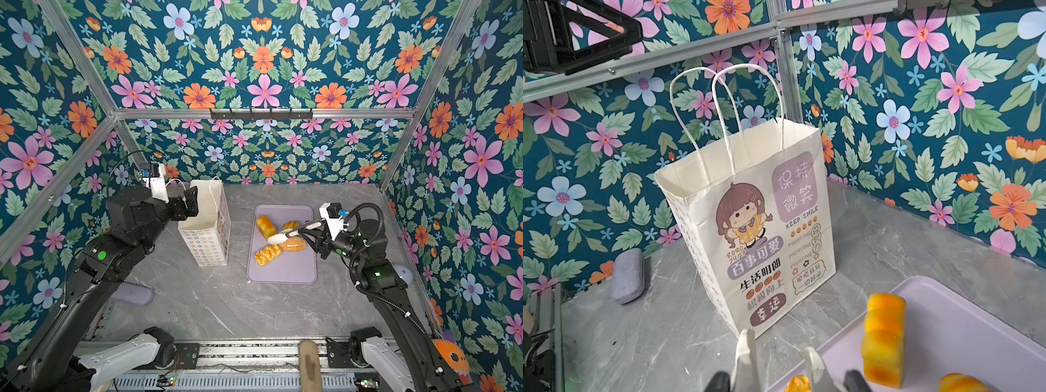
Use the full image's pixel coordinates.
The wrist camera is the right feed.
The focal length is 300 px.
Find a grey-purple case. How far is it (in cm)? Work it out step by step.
Position in the image: (628, 276)
Edges: (611, 276), (645, 276)
Size in pixels = 645 - 611 = 34 px
Real size ≈ 7.7 cm
Distance = focal length × real size / size in pixels = 300 × 7.7 / 34 = 67.9 cm
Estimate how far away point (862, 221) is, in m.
0.697
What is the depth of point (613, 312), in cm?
62.0
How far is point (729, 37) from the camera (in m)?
0.723
